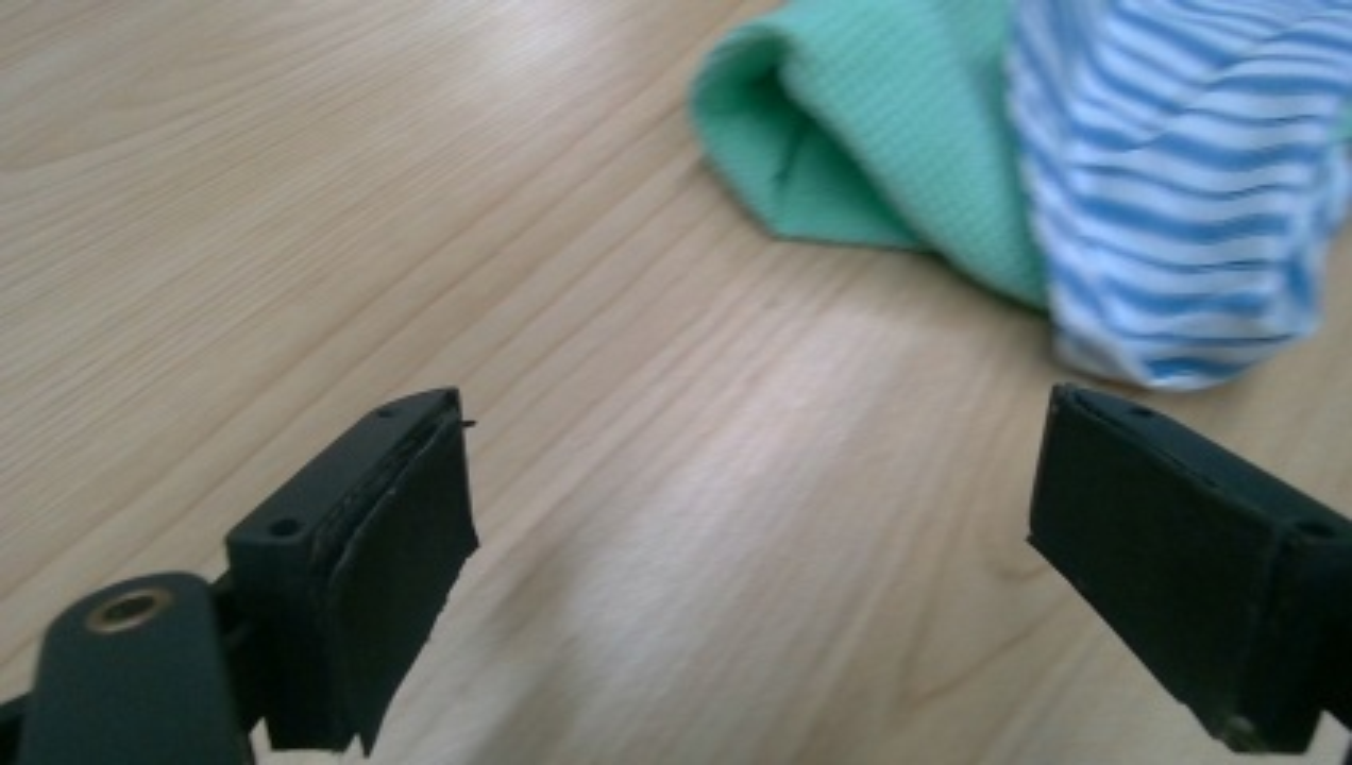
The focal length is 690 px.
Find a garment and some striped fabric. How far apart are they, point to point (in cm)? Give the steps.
Garment: at (846, 97), depth ≈ 14.1 cm
Striped fabric: at (1181, 97), depth ≈ 16.1 cm
Offset across the image ≈ 8.4 cm
Depth offset = 16.1 − 14.1 = 2.0 cm
Distance = √(offset across the image² + depth offset²) = √(8.4² + 2.0²) = 8.6 cm
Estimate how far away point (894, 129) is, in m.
0.142
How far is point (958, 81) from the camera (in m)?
0.145
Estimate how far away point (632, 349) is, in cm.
14.5
